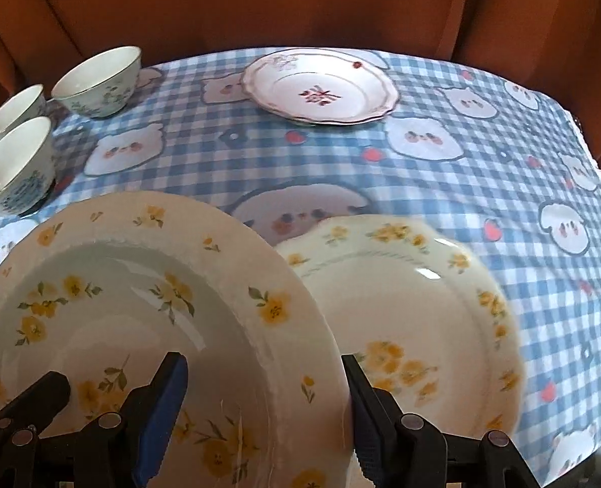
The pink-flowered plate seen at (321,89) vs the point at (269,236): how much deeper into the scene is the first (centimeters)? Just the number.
10.4
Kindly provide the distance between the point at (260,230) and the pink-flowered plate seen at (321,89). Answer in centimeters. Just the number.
21.7
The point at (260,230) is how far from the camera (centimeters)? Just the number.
24.8
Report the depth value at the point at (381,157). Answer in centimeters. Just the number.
30.1
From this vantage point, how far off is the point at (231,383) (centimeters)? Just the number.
9.9
